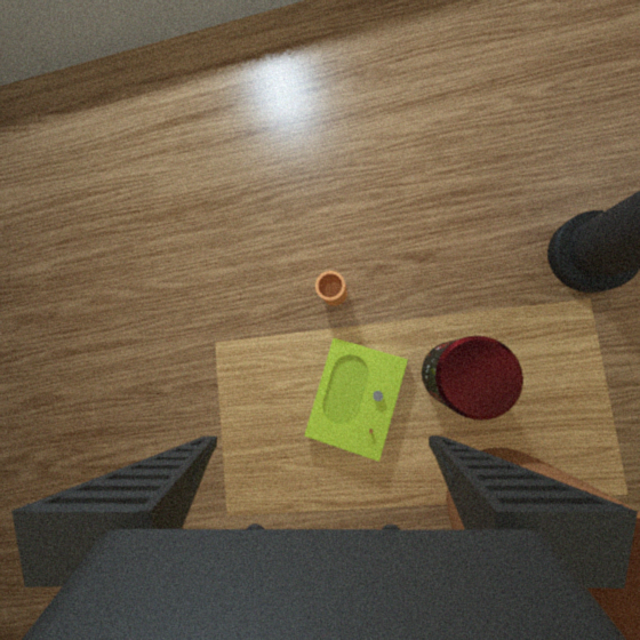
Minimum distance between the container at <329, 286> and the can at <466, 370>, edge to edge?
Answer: 4.5 inches.
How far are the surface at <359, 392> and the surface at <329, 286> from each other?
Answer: 5.2 inches.
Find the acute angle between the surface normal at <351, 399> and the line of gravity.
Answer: 0°.
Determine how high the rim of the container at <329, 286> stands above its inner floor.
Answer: 1.7 inches.
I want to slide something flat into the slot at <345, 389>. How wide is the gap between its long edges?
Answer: 1.7 inches.
